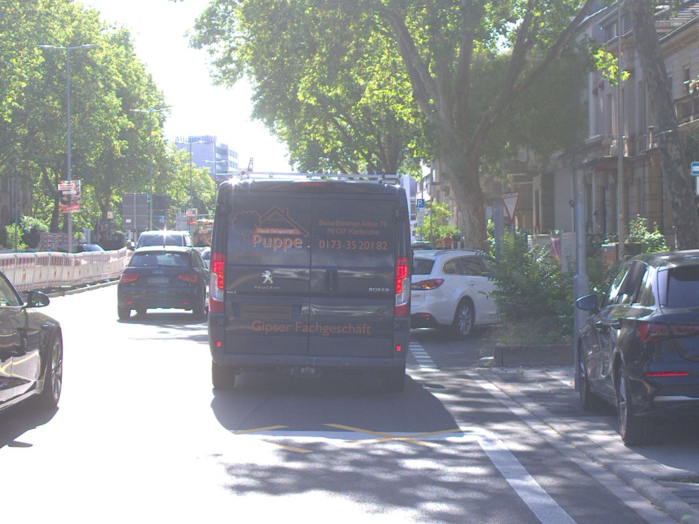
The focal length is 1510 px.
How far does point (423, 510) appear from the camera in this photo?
862 centimetres

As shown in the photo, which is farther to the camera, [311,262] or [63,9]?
[63,9]

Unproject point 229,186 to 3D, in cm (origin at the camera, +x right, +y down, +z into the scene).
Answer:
(-116, -73, 1461)

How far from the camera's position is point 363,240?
14.7m

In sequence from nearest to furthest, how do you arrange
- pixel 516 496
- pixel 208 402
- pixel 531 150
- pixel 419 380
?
pixel 516 496
pixel 208 402
pixel 419 380
pixel 531 150

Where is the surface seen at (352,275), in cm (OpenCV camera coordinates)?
(3, 13, 1464)

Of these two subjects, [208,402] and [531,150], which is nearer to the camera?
[208,402]

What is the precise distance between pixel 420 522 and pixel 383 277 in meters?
6.47

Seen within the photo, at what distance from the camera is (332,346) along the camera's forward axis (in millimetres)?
14677

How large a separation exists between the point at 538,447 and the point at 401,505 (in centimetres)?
292

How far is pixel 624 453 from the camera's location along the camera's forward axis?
36.2 ft

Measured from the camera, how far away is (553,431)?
1266 centimetres

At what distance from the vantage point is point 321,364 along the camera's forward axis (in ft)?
47.8

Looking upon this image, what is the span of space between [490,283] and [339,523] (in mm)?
16996

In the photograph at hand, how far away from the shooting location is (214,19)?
74704 mm

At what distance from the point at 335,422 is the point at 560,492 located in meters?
4.01

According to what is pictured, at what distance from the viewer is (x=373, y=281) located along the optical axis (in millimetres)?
14628

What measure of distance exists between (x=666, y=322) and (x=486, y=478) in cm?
180

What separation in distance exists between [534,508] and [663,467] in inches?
74.3

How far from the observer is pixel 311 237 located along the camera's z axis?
14636mm

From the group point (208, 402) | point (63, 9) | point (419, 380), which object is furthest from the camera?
point (63, 9)

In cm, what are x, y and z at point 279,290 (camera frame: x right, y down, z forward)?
(-67, 27, 1458)
